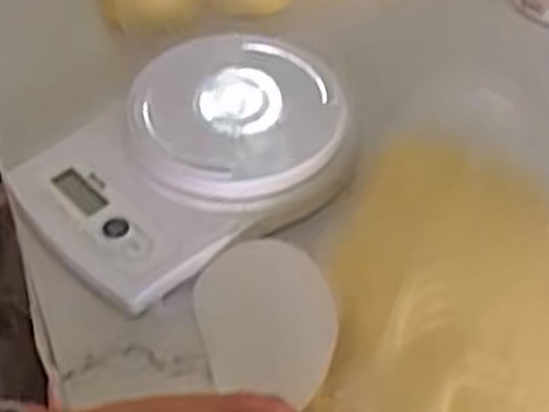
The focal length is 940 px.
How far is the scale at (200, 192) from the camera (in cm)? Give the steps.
Edge pixels: (43, 243), (335, 73)
Physical size ≈ 19.7 cm
Size in pixels = √((335 - 43)² + (243 - 73)²) = 338 px
Distance = focal length × physical size / size in pixels = 940 × 19.7 / 338 = 54.8 cm
